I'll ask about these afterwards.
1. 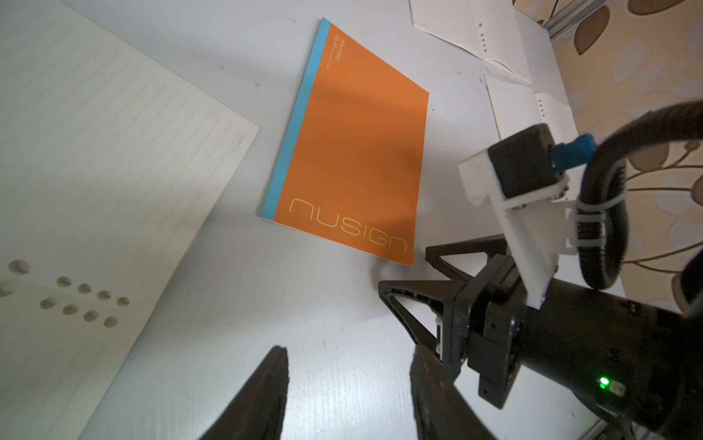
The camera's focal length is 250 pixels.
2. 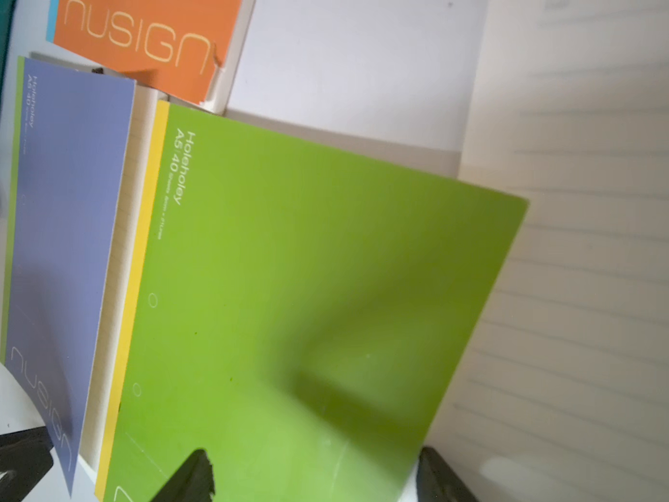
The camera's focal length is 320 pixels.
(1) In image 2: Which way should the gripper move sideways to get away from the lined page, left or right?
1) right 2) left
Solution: 2)
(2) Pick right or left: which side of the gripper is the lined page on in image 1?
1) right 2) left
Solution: 2)
